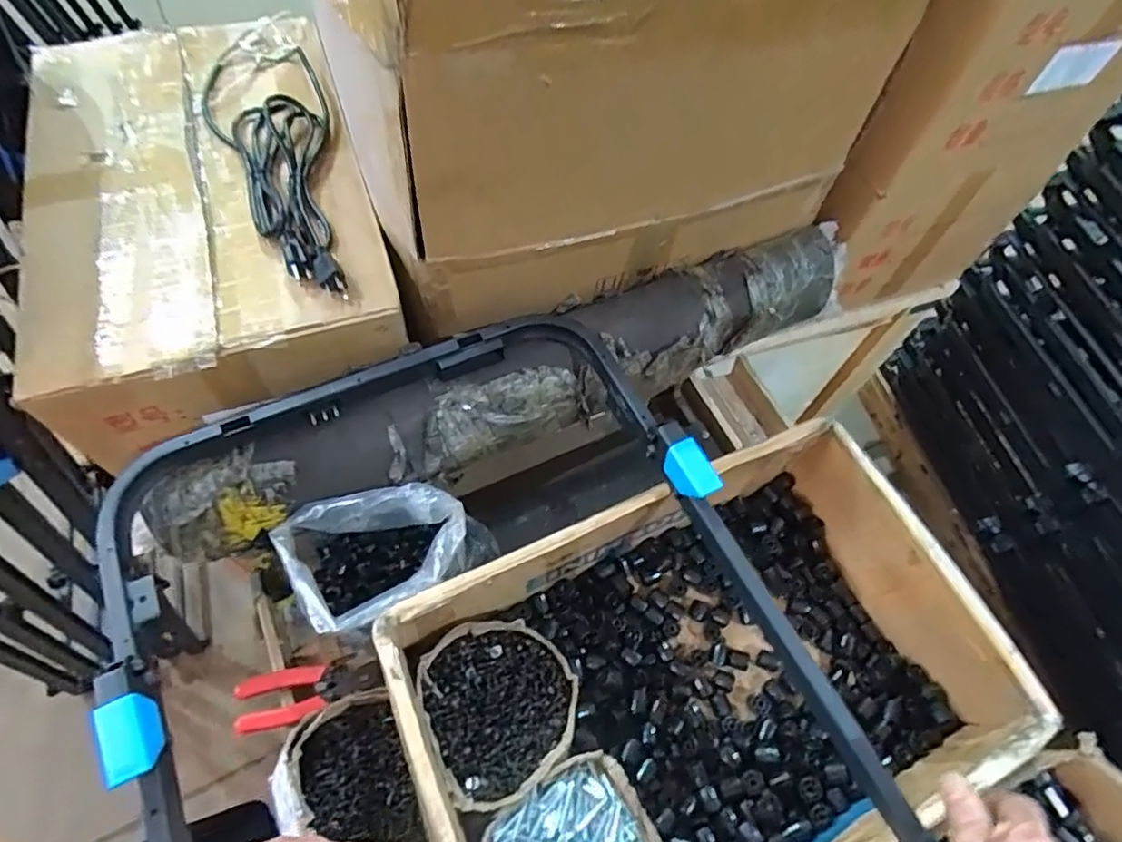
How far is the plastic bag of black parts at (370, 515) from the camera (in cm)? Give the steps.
Opposite edges: (295, 604), (459, 499)
Actual size ≈ 20.3 cm
Size in the image = √((459 - 295)² + (604 - 499)²) = 195 px
Focal length ≈ 620 px
Distance = focal length · actual size / size in the image = 620 · 20.3 / 195 = 64.5 cm
